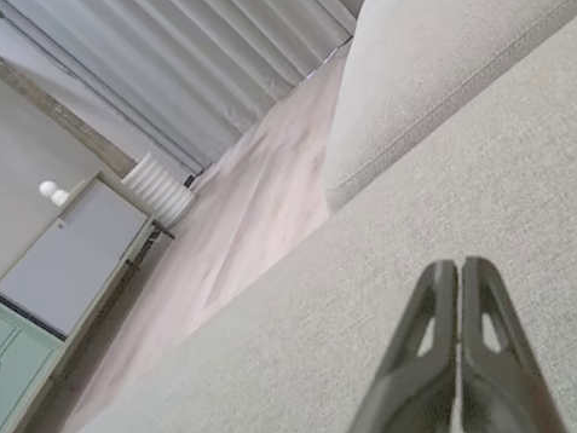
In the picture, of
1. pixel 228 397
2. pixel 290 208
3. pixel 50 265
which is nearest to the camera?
pixel 228 397

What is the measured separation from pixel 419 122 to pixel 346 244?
278 millimetres

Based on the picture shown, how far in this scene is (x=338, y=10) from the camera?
364.7 cm

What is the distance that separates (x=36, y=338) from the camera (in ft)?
8.27

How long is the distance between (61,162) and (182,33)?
105.7 cm

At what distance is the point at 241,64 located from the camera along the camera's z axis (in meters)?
4.02

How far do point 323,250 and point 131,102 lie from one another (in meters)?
4.07

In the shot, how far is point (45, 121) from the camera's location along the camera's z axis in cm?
383.1

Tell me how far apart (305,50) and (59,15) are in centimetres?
148.1

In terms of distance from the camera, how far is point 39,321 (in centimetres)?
256.7

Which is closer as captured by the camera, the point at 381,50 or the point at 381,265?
the point at 381,265

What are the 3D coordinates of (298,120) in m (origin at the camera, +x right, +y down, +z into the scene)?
(0.056, -0.484, 3.109)

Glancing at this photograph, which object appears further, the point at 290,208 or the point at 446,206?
the point at 290,208

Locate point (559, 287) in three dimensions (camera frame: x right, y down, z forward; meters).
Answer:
(0.098, 0.026, 0.204)

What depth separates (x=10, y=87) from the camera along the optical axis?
361.8 cm

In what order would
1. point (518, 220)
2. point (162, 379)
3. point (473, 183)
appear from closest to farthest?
point (518, 220) → point (473, 183) → point (162, 379)

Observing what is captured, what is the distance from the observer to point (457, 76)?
23.55 inches

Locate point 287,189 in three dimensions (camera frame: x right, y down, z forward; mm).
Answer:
(2, -101, 2302)

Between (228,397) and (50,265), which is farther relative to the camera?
(50,265)

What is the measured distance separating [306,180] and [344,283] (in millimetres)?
1812

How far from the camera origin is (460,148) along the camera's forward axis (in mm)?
359

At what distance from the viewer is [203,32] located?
13.011 ft

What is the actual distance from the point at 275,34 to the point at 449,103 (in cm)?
341.6
